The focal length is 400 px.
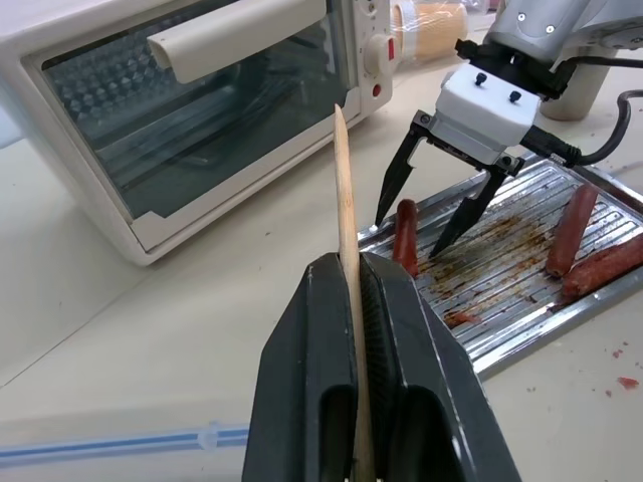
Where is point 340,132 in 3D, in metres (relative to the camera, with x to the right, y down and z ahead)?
(0.007, -0.039, 0.139)

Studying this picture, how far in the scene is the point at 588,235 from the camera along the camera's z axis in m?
0.28

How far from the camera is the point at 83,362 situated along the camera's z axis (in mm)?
285

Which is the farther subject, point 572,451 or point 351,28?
point 351,28

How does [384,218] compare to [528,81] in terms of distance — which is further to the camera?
[384,218]

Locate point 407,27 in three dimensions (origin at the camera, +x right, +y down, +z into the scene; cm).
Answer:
(10.4, -25.9, 47.6)

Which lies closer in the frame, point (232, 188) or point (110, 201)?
point (110, 201)

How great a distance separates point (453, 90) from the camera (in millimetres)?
230

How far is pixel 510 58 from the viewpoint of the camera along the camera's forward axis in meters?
0.25

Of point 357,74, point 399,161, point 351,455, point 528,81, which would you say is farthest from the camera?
point 357,74

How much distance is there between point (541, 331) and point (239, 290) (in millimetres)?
207

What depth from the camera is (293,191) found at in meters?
0.38

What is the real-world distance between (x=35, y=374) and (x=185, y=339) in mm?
114

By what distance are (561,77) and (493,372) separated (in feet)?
0.61

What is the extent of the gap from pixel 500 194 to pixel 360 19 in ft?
0.63

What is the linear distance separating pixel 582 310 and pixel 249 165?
263mm

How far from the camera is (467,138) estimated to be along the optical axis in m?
0.25

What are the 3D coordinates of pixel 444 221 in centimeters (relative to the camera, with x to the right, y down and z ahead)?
(9.8, -1.6, 31.7)

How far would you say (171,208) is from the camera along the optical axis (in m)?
0.30

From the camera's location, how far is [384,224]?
1.078 feet

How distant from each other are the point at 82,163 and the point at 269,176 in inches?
5.88

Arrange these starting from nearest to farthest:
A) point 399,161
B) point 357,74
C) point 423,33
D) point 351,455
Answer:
1. point 351,455
2. point 399,161
3. point 357,74
4. point 423,33

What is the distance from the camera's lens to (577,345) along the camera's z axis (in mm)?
226
